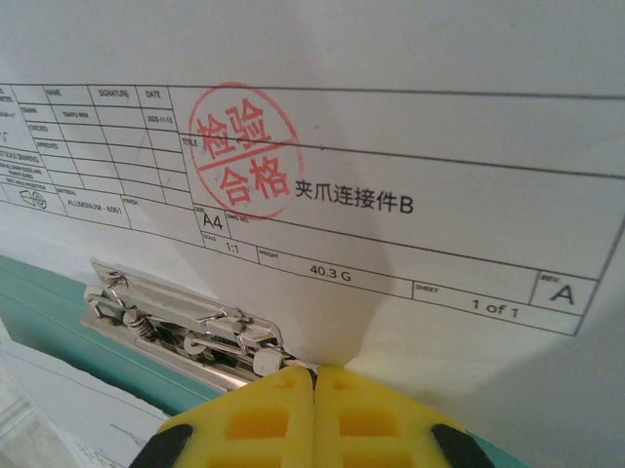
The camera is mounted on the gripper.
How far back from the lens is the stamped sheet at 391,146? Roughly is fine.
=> About 0.05 m.
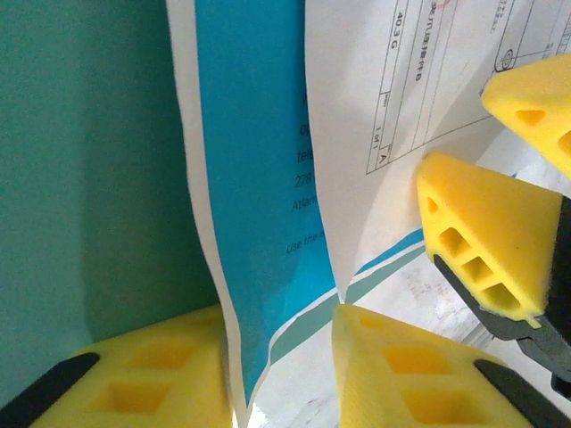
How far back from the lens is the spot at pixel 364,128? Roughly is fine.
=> About 0.10 m.
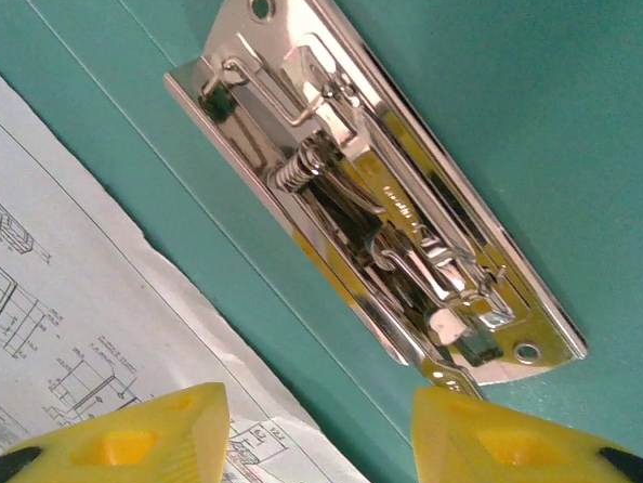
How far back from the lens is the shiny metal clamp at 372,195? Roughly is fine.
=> About 0.08 m.
